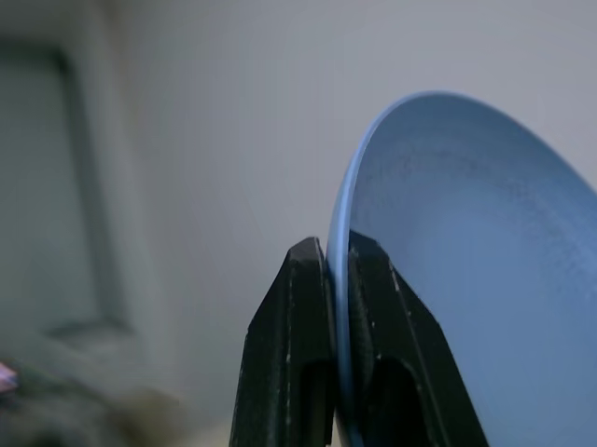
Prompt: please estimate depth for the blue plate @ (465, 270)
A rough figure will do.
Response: Approximately 0.14 m

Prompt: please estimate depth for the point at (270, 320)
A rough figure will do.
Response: Approximately 0.06 m

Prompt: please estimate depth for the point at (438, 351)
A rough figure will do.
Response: Approximately 0.06 m

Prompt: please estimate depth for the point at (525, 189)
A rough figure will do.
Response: Approximately 0.18 m

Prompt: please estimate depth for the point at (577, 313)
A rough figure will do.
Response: Approximately 0.17 m

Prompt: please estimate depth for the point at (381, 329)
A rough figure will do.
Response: Approximately 0.06 m

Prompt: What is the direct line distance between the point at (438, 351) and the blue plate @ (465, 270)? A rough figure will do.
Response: Approximately 0.09 m

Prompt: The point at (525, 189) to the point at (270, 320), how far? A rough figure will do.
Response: Approximately 0.17 m

